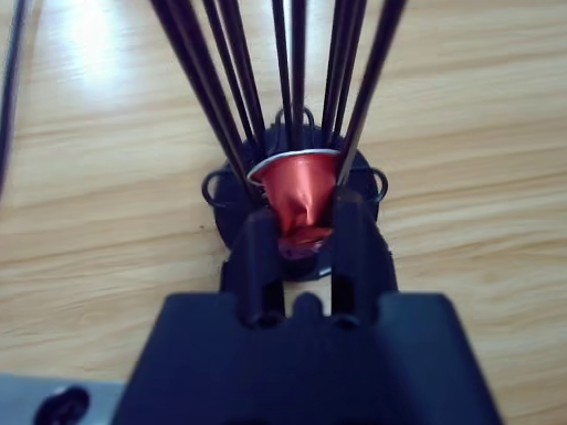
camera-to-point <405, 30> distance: 10.4 inches
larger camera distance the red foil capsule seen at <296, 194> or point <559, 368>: point <559, 368>
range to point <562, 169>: 8.9 inches
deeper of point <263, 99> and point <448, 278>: point <263, 99>
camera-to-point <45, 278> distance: 8.6 inches
